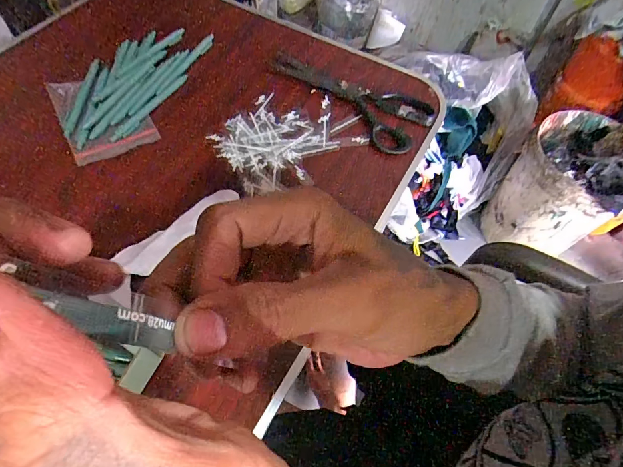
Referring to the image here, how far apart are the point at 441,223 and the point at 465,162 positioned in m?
0.199

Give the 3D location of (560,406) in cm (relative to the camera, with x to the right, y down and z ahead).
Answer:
(19.1, 13.3, 28.5)

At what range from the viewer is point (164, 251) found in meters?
0.409

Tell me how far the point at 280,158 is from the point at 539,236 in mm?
856

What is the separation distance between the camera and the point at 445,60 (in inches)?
40.59

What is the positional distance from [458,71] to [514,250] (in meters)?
0.717

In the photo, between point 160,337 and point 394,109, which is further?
point 394,109

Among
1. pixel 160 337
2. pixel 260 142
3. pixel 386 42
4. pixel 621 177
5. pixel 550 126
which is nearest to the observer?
pixel 160 337

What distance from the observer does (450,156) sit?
1064mm

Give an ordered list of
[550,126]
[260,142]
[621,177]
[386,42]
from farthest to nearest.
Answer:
1. [386,42]
2. [550,126]
3. [621,177]
4. [260,142]

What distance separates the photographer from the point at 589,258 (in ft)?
3.867

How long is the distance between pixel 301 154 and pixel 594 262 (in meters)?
1.156

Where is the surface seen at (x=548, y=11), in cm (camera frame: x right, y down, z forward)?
(69.5, -64.9, 113.0)

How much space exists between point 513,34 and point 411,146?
922 millimetres

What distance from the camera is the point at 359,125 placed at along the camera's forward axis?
1.722 feet

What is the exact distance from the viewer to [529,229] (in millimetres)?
1028

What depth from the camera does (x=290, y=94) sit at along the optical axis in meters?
0.565

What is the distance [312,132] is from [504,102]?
709mm

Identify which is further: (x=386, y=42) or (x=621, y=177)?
(x=386, y=42)

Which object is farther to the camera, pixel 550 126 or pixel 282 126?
pixel 550 126

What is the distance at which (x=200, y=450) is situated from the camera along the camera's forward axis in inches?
3.04

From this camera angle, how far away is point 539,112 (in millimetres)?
1011

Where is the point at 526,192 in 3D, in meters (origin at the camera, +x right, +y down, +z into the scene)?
(0.550, -0.106, 0.973)
